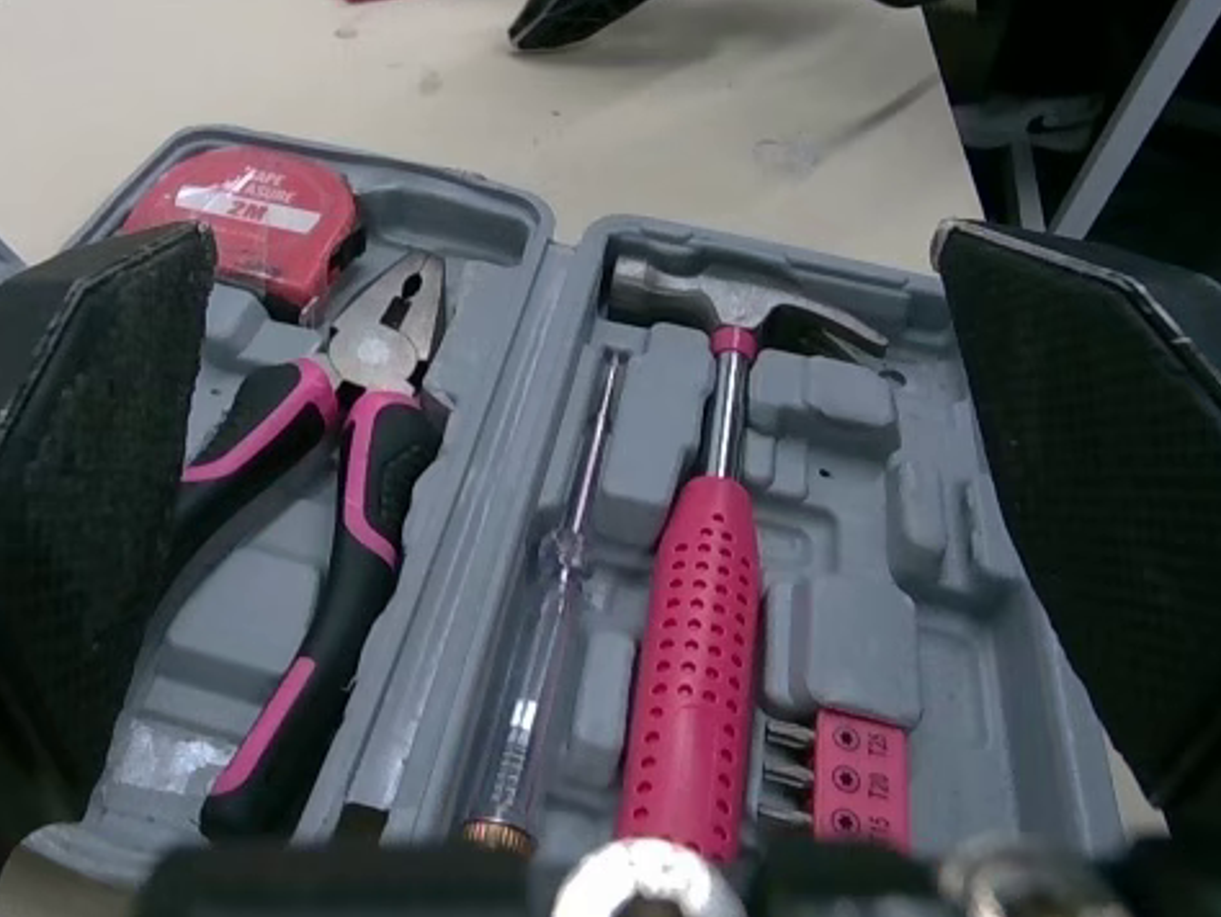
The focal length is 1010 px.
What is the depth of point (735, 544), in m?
0.209
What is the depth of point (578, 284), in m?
0.264
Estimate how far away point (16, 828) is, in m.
0.066
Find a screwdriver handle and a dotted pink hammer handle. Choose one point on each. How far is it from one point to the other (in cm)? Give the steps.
Screwdriver handle: pixel (390, 441), depth: about 22.0 cm
Dotted pink hammer handle: pixel (694, 686), depth: about 18.4 cm
Difference in the image plane: about 7.3 cm
Depth difference = 22.0 - 18.4 = 3.6 cm
Straight-line distance = sqrt(difference in the image plane^2 + depth difference^2) = sqrt(7.3^2 + 3.6^2) = 8.1 cm
